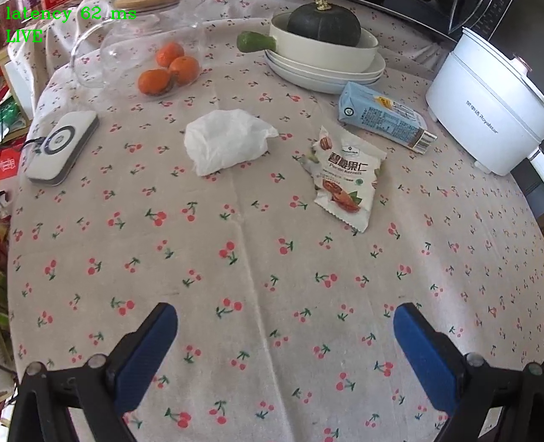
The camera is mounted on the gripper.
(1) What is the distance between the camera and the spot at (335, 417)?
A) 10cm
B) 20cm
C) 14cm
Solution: C)
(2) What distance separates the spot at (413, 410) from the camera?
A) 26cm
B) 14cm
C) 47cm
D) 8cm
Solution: B)
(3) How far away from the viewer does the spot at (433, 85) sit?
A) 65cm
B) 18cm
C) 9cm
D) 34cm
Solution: D)
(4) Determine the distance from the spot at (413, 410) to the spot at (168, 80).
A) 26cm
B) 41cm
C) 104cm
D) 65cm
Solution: B)
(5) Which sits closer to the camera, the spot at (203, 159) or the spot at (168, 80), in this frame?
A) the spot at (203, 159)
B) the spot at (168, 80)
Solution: A)
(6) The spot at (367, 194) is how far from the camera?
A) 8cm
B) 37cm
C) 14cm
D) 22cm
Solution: D)
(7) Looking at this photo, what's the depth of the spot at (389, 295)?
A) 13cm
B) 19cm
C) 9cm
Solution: B)
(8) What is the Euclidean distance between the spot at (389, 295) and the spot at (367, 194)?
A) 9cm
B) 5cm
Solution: A)
